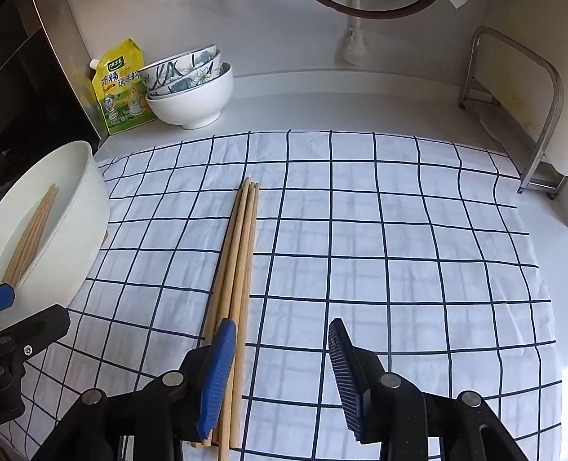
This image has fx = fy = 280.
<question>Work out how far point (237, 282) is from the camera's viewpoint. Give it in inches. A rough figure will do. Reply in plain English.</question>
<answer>From the lens, point (237, 282) is about 8 inches away.</answer>
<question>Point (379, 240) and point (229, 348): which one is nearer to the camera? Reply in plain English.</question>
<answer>In this photo, of point (379, 240) and point (229, 348), the one closer to the camera is point (229, 348).</answer>
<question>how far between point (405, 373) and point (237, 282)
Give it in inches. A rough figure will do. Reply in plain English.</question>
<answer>The distance of point (405, 373) from point (237, 282) is about 6 inches.</answer>
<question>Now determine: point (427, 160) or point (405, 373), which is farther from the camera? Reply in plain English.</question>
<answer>Of point (427, 160) and point (405, 373), the one with the larger depth is point (427, 160).</answer>
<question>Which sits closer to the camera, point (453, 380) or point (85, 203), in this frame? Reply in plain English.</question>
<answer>Between point (85, 203) and point (453, 380), the nearer to the camera turns out to be point (453, 380).</answer>
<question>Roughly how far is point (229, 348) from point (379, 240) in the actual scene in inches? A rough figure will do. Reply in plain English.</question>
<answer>The actual distance between point (229, 348) and point (379, 240) is close to 7 inches.</answer>
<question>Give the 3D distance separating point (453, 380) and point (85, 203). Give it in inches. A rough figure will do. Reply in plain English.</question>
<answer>The estimated distance from point (85, 203) to point (453, 380) is 14 inches.</answer>
